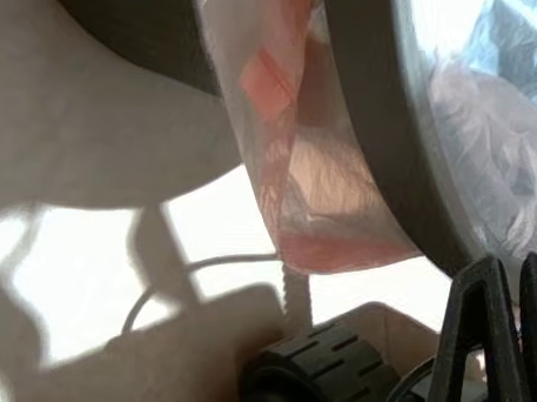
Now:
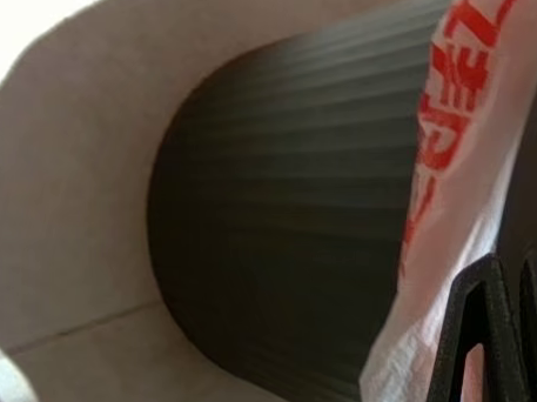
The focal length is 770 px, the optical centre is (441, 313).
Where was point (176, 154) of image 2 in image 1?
out of view
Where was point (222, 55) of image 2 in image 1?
out of view
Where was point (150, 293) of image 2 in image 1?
out of view
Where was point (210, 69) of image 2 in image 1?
out of view
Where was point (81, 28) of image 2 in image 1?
out of view
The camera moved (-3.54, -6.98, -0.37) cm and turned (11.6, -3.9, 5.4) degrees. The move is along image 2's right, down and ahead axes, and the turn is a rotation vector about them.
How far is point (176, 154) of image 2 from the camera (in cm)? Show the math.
In image 1: out of view, so can't triangulate
Depth ≈ 36.4 cm
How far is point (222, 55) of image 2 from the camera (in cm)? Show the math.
In image 1: out of view, so can't triangulate
Depth ≈ 39.9 cm
